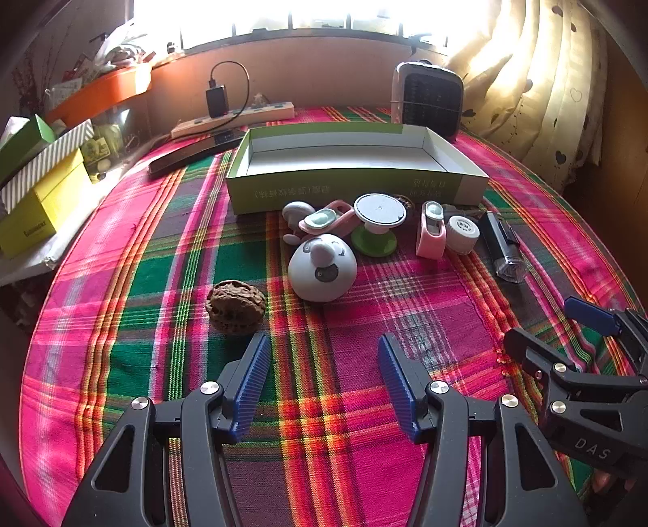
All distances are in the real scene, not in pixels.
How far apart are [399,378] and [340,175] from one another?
0.494 ft

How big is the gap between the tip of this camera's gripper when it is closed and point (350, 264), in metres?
0.044

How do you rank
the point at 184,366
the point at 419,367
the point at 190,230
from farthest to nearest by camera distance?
the point at 190,230 > the point at 184,366 > the point at 419,367

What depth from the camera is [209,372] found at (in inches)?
4.50

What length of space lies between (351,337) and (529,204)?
0.303 metres

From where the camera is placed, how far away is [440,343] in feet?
0.410

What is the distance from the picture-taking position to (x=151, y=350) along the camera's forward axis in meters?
0.119

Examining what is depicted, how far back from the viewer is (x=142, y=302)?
0.464 feet

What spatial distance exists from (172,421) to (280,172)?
168 millimetres

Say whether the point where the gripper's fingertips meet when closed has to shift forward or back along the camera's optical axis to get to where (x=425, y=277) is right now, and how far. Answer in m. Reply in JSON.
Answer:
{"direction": "forward", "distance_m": 0.026}

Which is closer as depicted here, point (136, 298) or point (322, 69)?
point (136, 298)

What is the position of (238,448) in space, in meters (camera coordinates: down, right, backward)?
(0.079, -0.039, -0.090)

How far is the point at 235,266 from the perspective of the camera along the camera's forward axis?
0.162 m

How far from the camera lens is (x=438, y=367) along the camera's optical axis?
11.6cm

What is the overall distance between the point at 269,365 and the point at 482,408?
0.324 ft

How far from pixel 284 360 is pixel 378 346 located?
0.157ft

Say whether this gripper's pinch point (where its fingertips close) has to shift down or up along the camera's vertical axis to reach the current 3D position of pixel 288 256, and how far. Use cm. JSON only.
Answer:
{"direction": "up", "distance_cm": 4.7}

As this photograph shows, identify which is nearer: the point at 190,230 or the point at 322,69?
the point at 190,230

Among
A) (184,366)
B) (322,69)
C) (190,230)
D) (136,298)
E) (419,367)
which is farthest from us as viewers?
(322,69)

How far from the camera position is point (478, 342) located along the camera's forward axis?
0.124 metres

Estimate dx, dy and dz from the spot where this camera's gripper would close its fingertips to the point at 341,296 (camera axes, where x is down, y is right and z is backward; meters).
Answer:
(-0.022, 0.010, -0.015)

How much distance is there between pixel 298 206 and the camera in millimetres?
164

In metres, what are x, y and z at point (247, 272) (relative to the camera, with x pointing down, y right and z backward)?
(-0.002, -0.051, -0.160)

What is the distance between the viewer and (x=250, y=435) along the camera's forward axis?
0.095m

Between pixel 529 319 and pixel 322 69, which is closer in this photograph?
pixel 529 319

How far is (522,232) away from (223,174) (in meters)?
0.334

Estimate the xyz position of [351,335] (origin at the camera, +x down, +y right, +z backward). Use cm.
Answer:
(3.2, 1.5, -13.0)
